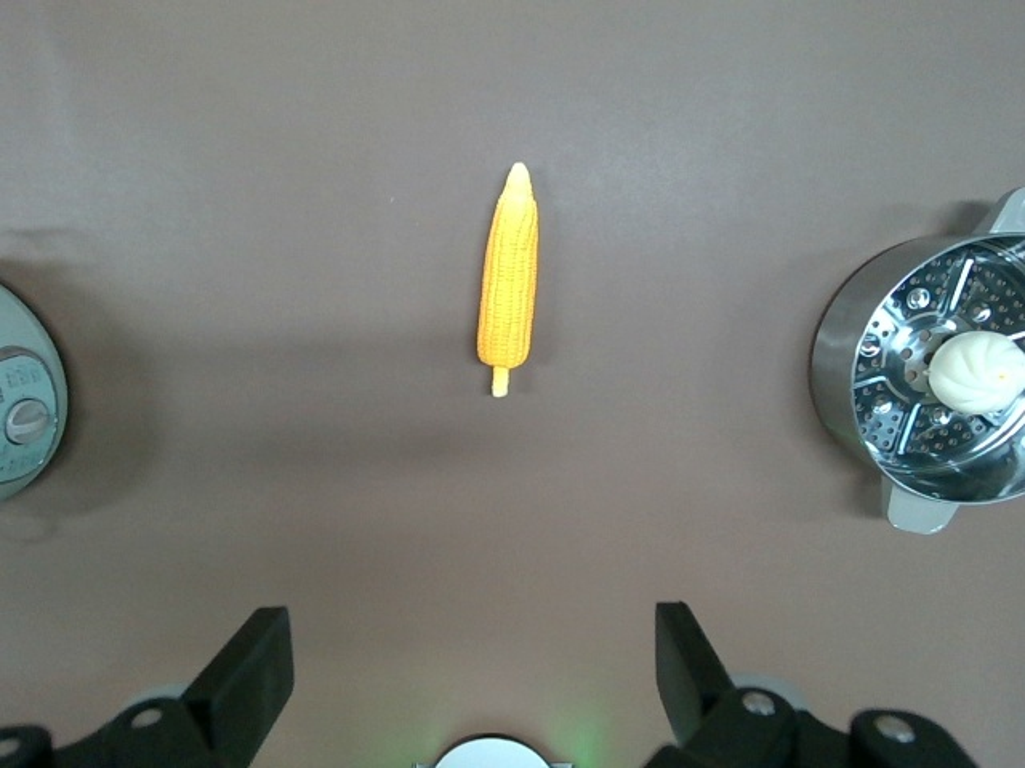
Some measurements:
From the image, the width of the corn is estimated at 4.9cm.
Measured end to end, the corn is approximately 21.5cm.
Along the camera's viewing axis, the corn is 55.0cm out.
